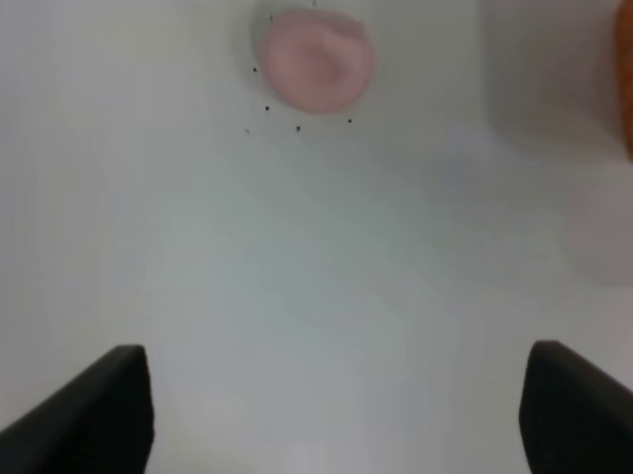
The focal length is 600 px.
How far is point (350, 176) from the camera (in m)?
0.400
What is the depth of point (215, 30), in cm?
40.3
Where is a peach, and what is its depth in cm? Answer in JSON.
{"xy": [316, 58], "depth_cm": 40.4}
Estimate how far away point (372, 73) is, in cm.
40.9
